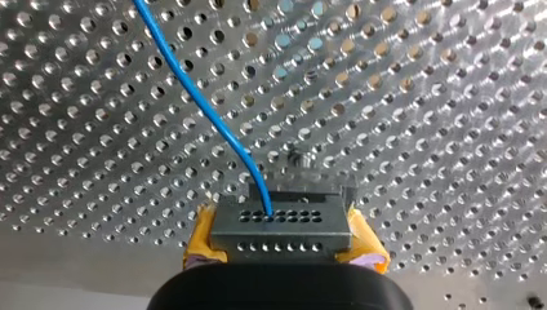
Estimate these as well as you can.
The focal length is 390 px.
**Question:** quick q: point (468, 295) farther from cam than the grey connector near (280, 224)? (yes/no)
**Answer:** Yes.

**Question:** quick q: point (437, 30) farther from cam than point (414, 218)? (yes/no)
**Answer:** No.

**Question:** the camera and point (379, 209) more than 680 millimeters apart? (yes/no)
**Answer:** No.

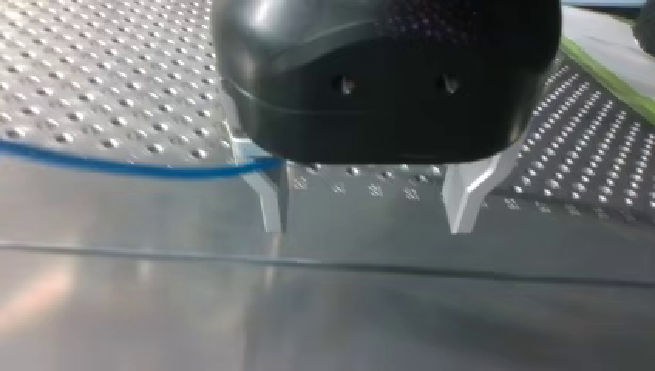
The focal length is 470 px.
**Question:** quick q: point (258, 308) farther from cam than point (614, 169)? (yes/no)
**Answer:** No.

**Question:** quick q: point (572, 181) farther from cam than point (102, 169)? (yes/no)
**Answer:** Yes.

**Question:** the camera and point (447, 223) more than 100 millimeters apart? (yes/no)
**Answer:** Yes.

